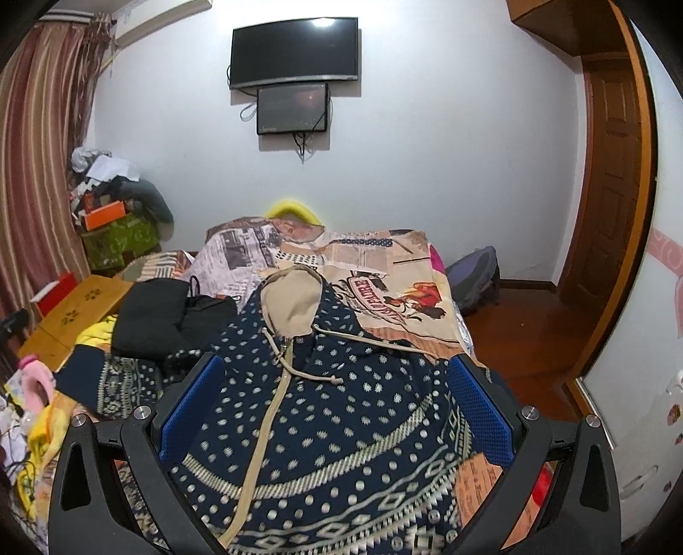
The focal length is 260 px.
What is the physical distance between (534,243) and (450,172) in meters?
0.88

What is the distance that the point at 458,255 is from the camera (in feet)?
5.35

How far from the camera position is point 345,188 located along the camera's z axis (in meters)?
1.47

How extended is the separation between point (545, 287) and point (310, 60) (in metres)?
2.34

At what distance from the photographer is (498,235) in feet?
5.03

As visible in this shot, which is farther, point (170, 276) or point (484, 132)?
point (484, 132)

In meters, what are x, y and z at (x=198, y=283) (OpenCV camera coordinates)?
(-0.360, 0.003, 0.640)

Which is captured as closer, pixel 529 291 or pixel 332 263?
pixel 332 263

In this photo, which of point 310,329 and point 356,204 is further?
point 356,204

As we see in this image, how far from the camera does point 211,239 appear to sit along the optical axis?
2.482 feet

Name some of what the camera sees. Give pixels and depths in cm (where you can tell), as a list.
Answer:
- newspaper-print cover (384, 273): 74.4 cm
- door (611, 184)

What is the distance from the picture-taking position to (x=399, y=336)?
0.41 metres

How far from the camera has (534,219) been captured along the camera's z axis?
1.44 metres

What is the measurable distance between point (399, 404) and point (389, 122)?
144.5 centimetres

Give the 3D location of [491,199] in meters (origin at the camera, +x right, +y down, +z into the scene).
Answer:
(1.024, -0.537, 1.416)

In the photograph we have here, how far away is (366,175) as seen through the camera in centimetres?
142.7

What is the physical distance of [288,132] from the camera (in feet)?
4.14

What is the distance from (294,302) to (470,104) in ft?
5.12
